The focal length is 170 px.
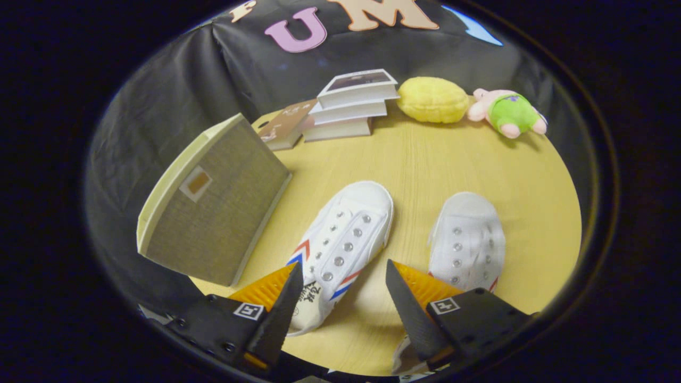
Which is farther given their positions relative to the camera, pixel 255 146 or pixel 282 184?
pixel 282 184

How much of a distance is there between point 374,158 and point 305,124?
214 mm

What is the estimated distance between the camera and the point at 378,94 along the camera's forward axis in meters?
0.289

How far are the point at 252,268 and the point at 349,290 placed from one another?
16.4cm

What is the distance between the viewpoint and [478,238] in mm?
122

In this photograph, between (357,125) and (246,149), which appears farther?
(357,125)

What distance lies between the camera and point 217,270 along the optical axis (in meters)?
0.192

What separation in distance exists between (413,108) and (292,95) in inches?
28.47

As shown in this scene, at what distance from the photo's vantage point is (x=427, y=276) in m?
0.105

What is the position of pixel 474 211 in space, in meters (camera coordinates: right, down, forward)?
(0.129, 0.015, 0.140)

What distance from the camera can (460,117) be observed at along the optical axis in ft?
0.898

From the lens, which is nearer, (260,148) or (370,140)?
(260,148)

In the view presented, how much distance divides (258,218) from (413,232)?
0.244m

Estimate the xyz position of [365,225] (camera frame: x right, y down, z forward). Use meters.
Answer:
(0.021, 0.031, 0.175)

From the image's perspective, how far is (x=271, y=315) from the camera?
6.4cm

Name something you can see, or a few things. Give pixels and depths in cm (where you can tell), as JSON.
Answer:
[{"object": "yellow plush", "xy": [432, 100], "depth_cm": 25.8}, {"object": "wooden table", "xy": [425, 170], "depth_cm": 25.2}, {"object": "green-shirted doll", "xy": [508, 113]}, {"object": "storage box", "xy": [213, 207], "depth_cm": 18.8}]

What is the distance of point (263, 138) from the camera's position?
424 mm

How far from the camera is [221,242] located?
0.203m
